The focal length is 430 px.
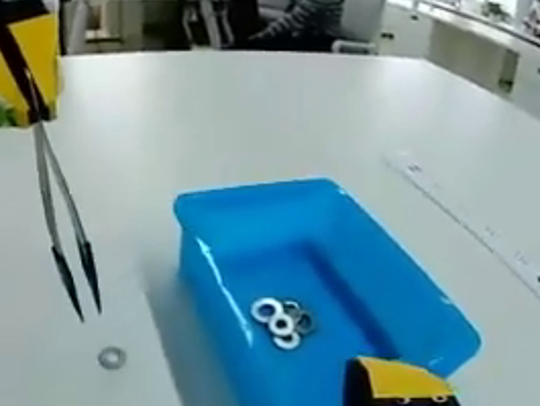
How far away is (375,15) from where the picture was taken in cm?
226.1

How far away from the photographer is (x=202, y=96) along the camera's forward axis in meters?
0.57

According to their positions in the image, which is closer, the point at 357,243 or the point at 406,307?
the point at 406,307

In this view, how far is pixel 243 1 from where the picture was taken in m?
2.36

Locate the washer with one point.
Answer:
[111, 360]

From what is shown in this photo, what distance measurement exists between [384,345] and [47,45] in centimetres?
24.5

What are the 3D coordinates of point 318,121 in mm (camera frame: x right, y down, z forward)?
(67, -104, 557)

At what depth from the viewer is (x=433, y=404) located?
0.09 metres

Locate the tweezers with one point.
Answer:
(68, 264)

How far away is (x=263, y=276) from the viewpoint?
292 mm

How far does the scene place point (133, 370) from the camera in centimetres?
21.0

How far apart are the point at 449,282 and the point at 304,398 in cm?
16.9

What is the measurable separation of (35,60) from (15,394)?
0.17 m

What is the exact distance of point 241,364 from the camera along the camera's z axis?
0.20 meters

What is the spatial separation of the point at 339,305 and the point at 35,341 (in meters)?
0.19

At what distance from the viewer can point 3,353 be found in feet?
0.63

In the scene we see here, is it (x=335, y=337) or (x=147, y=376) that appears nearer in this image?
(x=147, y=376)

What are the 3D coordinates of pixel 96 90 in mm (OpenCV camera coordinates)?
(-233, -155, 540)

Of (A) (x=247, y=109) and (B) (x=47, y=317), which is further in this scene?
(A) (x=247, y=109)
